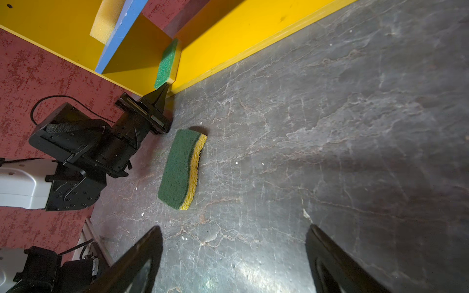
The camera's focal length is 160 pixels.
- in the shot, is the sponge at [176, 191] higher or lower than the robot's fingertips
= higher
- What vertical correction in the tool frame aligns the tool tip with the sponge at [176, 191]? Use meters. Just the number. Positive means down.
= 0.077
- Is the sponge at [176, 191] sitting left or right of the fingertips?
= left
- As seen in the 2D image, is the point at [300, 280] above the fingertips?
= no
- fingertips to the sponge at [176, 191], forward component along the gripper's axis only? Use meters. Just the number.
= 0.122
